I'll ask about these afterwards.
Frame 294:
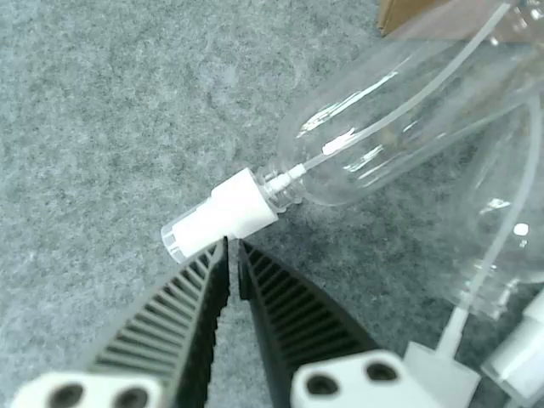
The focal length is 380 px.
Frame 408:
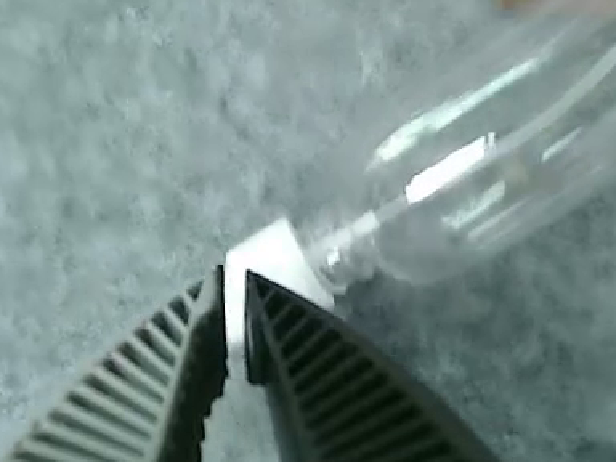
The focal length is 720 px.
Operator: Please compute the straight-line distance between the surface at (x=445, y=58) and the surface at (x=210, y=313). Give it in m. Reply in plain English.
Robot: It comes to 0.09 meters.
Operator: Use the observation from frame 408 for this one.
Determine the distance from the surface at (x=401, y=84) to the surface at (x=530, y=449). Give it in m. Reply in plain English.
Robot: 0.09 meters
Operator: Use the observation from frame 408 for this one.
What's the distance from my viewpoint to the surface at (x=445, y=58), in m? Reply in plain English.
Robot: Somewhere near 0.18 meters.
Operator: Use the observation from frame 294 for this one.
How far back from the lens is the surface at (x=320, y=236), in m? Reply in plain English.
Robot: Somewhere near 0.14 meters.
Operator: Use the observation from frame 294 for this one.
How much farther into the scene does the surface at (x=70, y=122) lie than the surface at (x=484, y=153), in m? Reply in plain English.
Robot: by 0.02 meters
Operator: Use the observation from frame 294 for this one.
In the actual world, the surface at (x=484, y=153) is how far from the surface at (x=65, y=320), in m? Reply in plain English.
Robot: 0.17 meters
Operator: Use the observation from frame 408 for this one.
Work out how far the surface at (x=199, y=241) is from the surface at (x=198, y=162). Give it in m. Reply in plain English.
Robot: ~0.02 meters
